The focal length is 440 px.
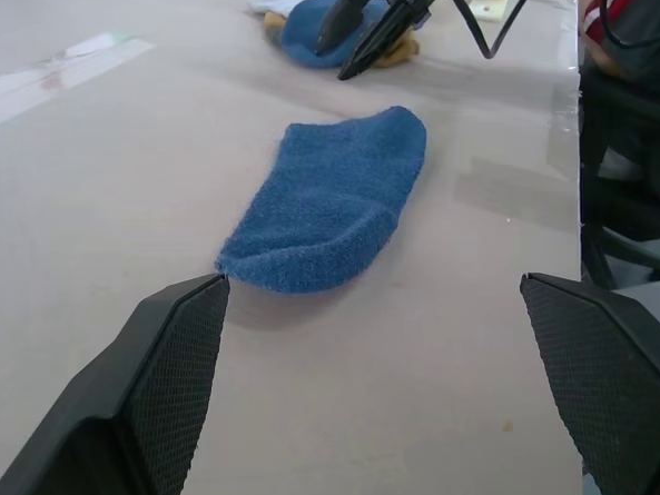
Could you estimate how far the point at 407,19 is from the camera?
1.170 ft

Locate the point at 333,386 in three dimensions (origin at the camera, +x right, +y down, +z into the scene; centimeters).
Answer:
(0.1, 5.4, 16.9)

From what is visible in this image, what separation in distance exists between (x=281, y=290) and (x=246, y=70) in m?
0.271

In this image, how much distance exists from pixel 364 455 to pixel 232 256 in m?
0.106

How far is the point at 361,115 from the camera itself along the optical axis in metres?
0.334

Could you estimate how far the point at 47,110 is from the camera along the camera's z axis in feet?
1.073

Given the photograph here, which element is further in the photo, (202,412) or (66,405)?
(202,412)

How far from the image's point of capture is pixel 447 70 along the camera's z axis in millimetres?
403

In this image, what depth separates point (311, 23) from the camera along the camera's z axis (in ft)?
1.248

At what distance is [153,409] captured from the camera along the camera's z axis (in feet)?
0.209

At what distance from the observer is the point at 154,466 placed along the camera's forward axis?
0.063m

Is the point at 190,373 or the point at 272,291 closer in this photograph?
the point at 190,373

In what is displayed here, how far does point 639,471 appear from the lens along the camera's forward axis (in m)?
0.063

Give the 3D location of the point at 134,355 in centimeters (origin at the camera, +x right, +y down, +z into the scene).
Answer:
(-2.9, 1.6, 6.5)

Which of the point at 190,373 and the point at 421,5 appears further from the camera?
the point at 421,5

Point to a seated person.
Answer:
[636,36]

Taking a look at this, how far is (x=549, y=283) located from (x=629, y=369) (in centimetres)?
2.9

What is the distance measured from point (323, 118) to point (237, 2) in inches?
11.67
